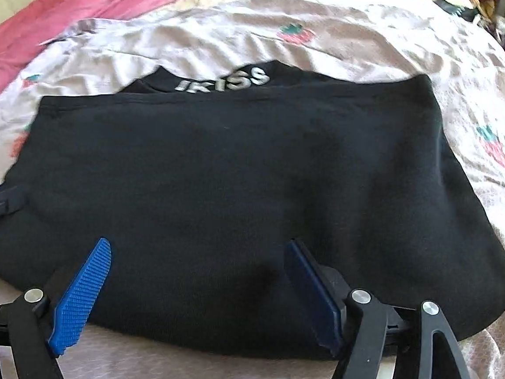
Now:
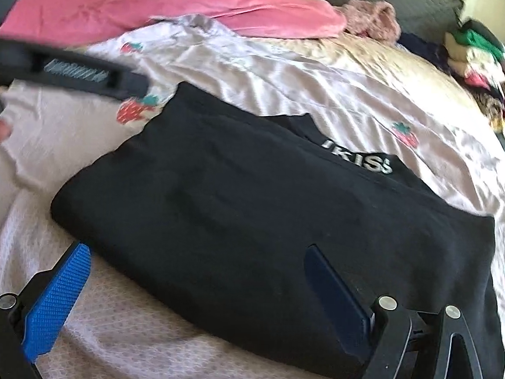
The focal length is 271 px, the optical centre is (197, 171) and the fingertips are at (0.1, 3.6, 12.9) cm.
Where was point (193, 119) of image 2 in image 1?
[51, 127]
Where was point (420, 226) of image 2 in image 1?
[303, 125]
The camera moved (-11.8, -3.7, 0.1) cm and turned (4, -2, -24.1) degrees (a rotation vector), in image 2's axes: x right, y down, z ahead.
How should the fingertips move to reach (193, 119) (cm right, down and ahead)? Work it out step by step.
Match in image 1: (51, 127)
Lens distortion: too large to triangulate
Estimated depth ~ 27.6 cm
Right of the camera = (x - centre x) * depth / focal length = (193 - 197) * 27.6 / 271 = -0.4 cm
Down from the camera = (y - centre y) * depth / focal length = (119 - 171) * 27.6 / 271 = -5.3 cm
From the fingertips = (right, down, depth) - fingertips = (-0.4, -5.3, 27.6) - (0.1, 3.6, 12.9) = (-0.5, -8.9, 14.7) cm
If I closed now, would that point be between the fingertips? no
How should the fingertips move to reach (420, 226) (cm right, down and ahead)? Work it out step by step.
Match in image 1: (303, 125)
Lens distortion: too large to triangulate
Estimated depth ~ 19.3 cm
Right of the camera ~ 21.8 cm
Down from the camera ~ 5.4 cm
From the fingertips = (right, down, depth) - fingertips = (21.8, 5.4, 19.3) - (0.1, 3.6, 12.9) = (21.7, 1.8, 6.4) cm
If I closed now, would that point be between the fingertips? no
